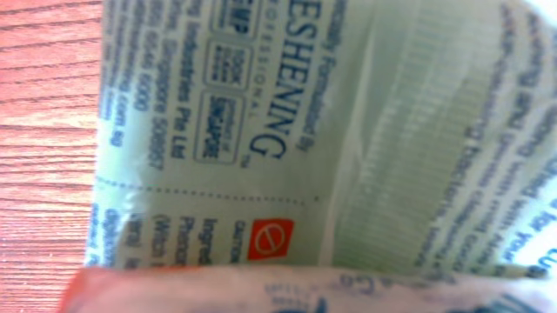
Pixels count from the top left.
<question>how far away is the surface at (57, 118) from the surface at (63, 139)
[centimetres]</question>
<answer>1.1 cm.</answer>
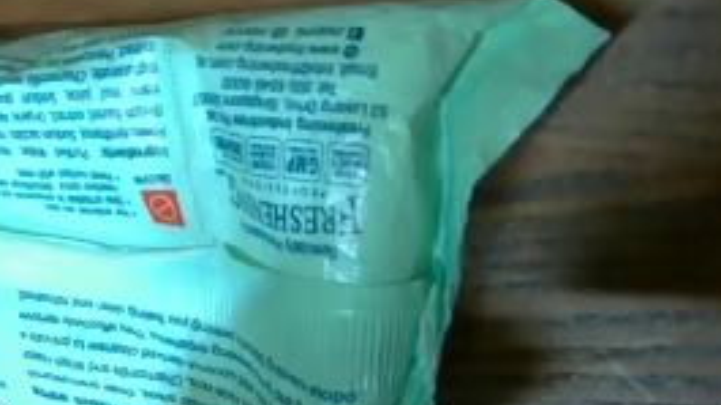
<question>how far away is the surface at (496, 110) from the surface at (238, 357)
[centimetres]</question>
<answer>4.3 cm.</answer>
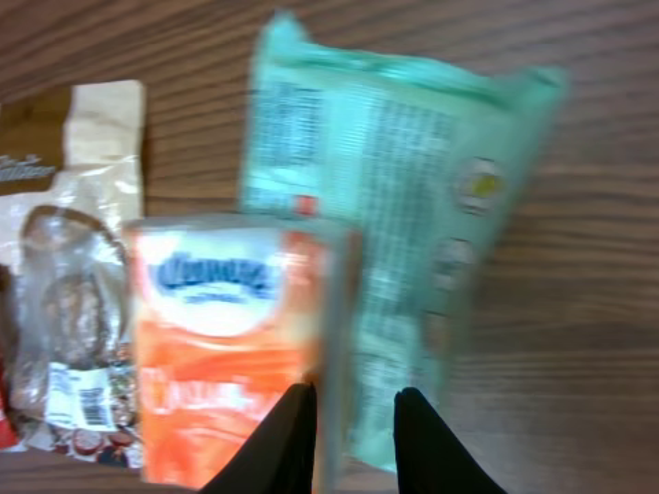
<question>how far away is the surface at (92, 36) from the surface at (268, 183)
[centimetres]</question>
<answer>21.3 cm.</answer>
